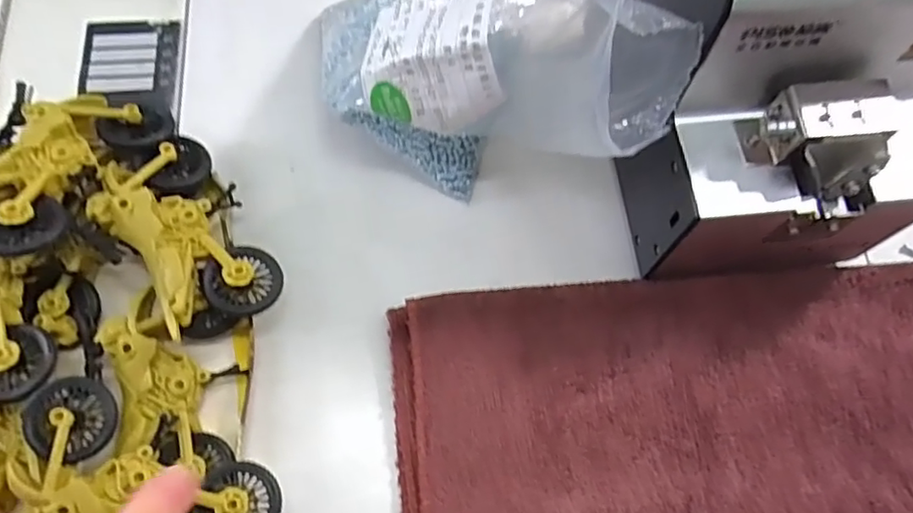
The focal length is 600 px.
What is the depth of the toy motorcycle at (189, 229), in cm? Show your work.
Edge pixels: (161, 145), (268, 309)
Actual size: about 10.3 cm
Size in pixels = sqrt((268 - 161)^2 + (309 - 145)^2) = 196 px
Distance = focal length * actual size / size in pixels = 600 * 10.3 / 196 = 31.5 cm
